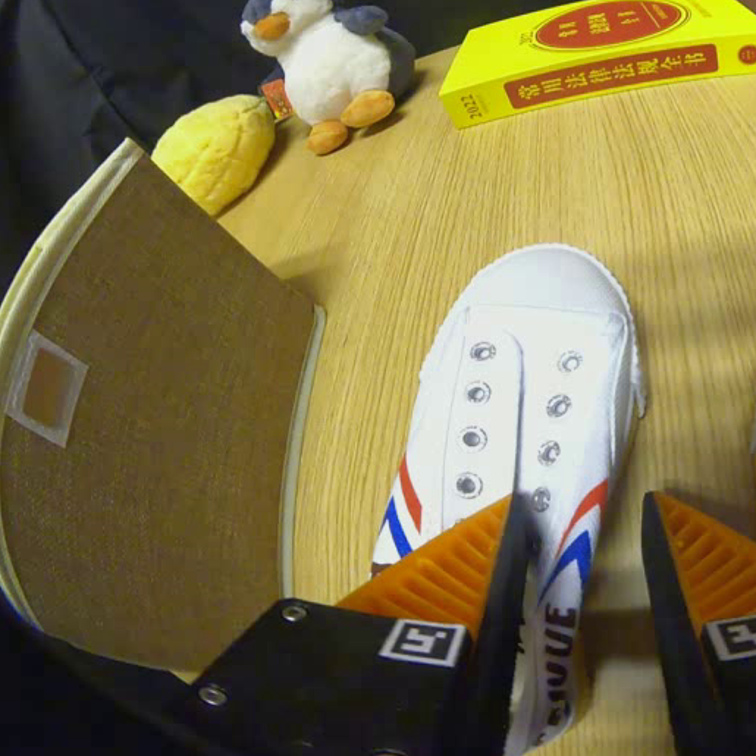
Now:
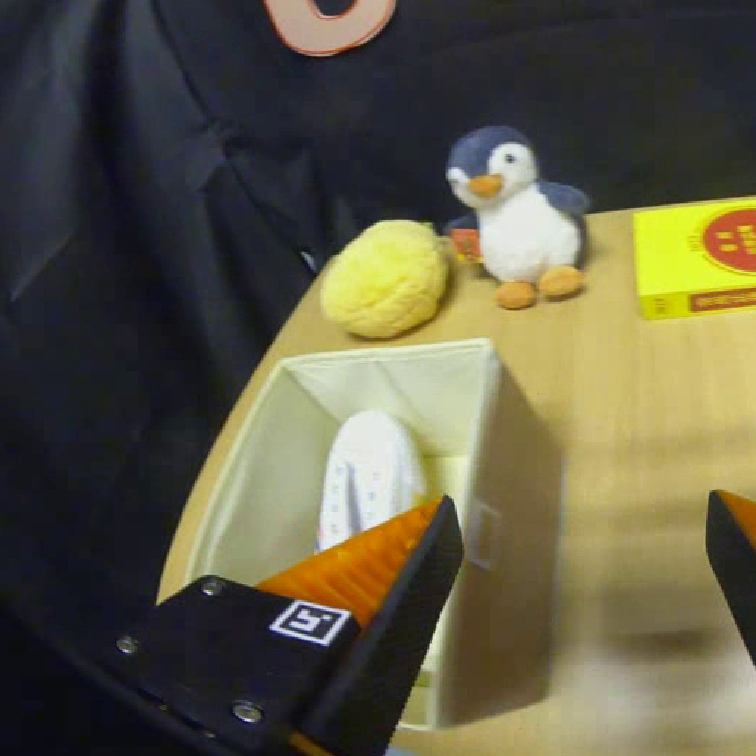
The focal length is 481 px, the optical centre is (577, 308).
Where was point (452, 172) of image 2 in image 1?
[243, 25]
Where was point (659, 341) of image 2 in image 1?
[472, 149]
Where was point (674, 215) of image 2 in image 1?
[512, 22]
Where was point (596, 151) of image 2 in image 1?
out of view
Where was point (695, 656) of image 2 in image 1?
hidden
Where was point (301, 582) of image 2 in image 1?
on the gripper
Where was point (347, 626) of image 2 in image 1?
on the gripper
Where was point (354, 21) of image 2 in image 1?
out of view
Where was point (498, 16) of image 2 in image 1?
out of view
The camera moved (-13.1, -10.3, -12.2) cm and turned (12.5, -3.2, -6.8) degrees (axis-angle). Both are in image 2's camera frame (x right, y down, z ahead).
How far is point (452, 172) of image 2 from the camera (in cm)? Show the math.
Same point in image 1: (243, 25)
Lens distortion: too large to triangulate
Depth by eye ≈ 50.3 cm
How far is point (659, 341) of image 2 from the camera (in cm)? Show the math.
Same point in image 1: (472, 149)
Lens distortion: too large to triangulate
Depth by eye ≈ 48.5 cm
